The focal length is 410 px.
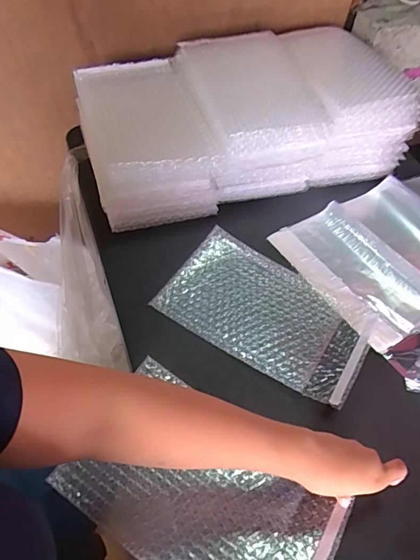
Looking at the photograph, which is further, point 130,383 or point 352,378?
point 352,378

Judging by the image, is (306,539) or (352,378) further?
(352,378)

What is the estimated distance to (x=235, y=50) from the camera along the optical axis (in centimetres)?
79.1

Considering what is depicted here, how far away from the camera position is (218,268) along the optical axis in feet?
2.17

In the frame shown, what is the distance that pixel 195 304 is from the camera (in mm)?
618

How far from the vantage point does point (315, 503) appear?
0.46 metres

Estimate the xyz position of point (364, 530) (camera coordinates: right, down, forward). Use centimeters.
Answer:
(17.5, 28.3, 45.3)

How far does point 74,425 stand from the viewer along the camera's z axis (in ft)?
0.89

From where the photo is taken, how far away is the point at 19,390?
242mm

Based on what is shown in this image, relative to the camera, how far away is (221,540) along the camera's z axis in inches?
17.02

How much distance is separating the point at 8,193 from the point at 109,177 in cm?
63.9

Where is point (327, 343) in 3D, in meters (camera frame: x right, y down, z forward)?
(0.169, 0.092, 0.589)

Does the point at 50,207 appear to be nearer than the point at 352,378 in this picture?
No

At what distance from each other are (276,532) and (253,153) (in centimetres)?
53.9

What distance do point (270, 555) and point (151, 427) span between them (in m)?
0.24

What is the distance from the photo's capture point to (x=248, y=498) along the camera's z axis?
457 millimetres

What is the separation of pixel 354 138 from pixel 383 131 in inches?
2.42

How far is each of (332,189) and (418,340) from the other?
338 millimetres

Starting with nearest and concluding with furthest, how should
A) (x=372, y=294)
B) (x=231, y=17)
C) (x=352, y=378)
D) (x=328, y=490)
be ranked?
(x=328, y=490) < (x=352, y=378) < (x=372, y=294) < (x=231, y=17)

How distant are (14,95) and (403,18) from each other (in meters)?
0.86

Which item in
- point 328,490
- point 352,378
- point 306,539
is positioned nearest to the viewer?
point 328,490

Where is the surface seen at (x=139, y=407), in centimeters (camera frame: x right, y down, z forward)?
(-5.3, 9.6, 30.6)

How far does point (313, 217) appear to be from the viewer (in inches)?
29.64
